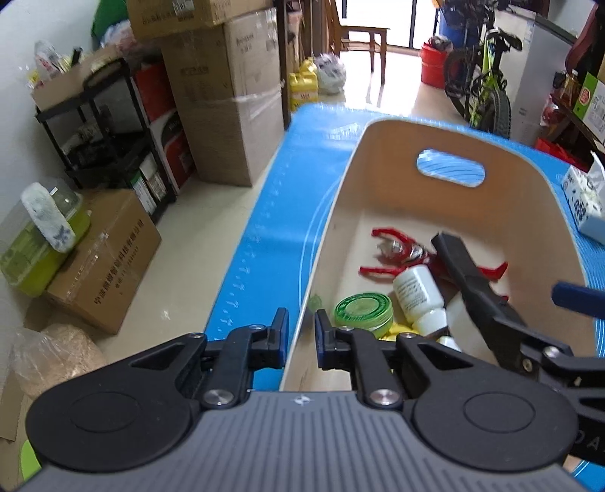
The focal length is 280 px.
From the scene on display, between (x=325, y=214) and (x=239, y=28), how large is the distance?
691 mm

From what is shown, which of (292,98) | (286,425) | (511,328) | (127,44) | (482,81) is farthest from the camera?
(292,98)

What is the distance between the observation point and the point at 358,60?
6.684 feet

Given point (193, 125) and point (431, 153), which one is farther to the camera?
point (193, 125)

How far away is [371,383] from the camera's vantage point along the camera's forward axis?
0.064m

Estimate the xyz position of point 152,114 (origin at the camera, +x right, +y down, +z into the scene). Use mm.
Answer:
(-506, -447, 772)

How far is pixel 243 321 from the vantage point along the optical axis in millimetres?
258

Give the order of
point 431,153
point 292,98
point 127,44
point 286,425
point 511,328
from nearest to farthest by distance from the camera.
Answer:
point 286,425 < point 511,328 < point 431,153 < point 127,44 < point 292,98

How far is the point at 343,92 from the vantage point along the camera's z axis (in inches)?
63.49

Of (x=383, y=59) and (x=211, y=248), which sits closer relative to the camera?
(x=211, y=248)

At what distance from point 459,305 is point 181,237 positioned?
0.913 m

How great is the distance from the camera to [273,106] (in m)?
1.039

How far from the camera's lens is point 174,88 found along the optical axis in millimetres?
759

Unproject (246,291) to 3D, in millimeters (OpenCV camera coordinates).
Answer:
(-58, 44, 277)

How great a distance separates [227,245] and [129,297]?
0.366m

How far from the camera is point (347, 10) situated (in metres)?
2.100

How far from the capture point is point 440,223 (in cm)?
31.3

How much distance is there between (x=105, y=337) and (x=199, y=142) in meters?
0.746

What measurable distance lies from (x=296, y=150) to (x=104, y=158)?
28.49 inches

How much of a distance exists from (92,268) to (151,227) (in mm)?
282

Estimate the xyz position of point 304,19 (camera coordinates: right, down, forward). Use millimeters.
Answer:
(3, -1448, 1360)

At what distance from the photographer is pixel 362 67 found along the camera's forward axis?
6.362 ft

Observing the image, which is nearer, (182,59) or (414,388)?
(414,388)
